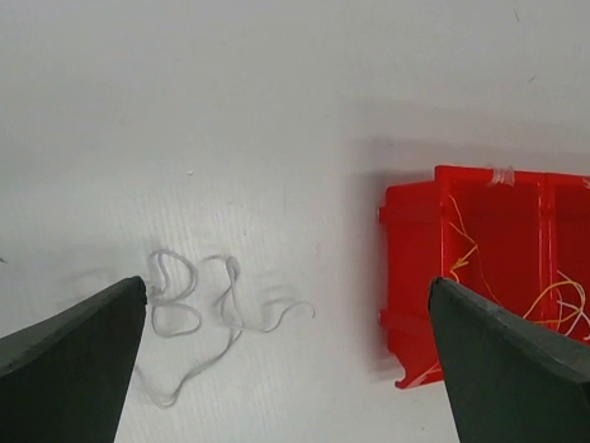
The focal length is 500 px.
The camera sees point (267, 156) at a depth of 0.393 m.
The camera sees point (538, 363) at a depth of 0.083 m.
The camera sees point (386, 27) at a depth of 0.451 m.
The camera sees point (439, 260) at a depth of 0.371 m.
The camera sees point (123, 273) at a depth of 0.340 m.
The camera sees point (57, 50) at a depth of 0.327 m.
